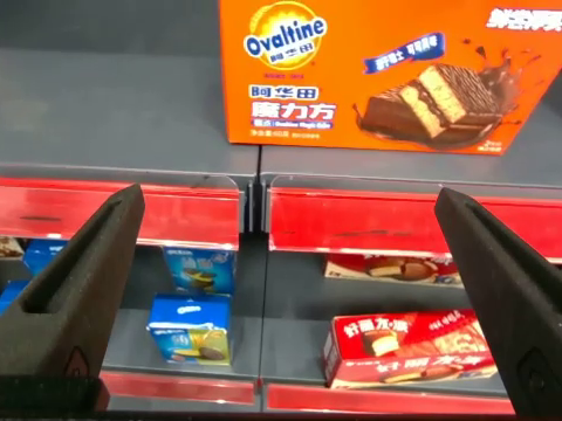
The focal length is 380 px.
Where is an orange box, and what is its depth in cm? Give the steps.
Pixel: (406, 70)
Opposite edges: (223, 77), (554, 77)
Span in the image = 554 - 223 = 331 px
True span ≈ 17.4 cm
Depth = focal length × true span / span in the image = 380 × 17.4 / 331 = 20.0 cm
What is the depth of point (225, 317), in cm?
46.5
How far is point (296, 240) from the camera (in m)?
0.235
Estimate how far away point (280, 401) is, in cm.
54.4
